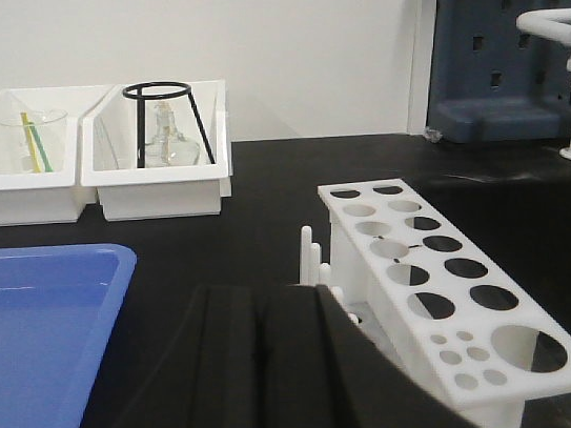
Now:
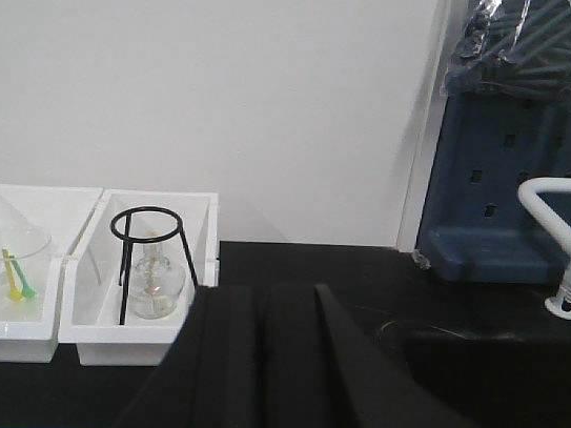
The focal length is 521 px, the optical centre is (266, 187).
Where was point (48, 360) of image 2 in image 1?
[74, 218]
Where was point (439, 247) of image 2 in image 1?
[448, 114]
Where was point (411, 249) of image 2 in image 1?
[422, 130]
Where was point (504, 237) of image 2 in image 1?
[512, 103]
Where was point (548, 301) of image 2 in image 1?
[563, 150]
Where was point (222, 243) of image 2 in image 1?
[232, 142]
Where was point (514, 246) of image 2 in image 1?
[523, 108]
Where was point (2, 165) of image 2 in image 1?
[16, 80]
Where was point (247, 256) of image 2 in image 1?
[260, 149]
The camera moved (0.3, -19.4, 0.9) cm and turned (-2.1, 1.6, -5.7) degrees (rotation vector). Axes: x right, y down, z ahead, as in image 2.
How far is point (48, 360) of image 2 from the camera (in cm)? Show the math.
Match in image 1: (74, 218)
Lens distortion: small
Corrected for the turn = (74, 218) rotated by (2.1, -1.6, 5.7) degrees = (56, 179)
Parallax in y = 179 - 360 = -181 px
Pixels from centre = 179 - 187 = -8 px
Depth = (focal length * move down - pixels from centre * move ahead) / parallax = (521 * (-19.4) - (-8) * 0.9) / (-181) = (-10107.4 - (-7.2)) / (-181) = -10100.2 / (-181) = 55.8 cm
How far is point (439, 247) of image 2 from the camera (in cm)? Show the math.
Match in image 1: (448, 114)
Lens distortion: small
Corrected for the turn = (448, 114) rotated by (2.1, -1.6, 5.7) degrees = (440, 113)
Parallax in y = 113 - 247 = -134 px
Pixels from centre = 113 - 187 = -74 px
Depth = (focal length * move down - pixels from centre * move ahead) / parallax = (521 * (-19.4) - (-74) * 0.9) / (-134) = (-10107.4 - (-66.6)) / (-134) = -10040.8 / (-134) = 74.9 cm
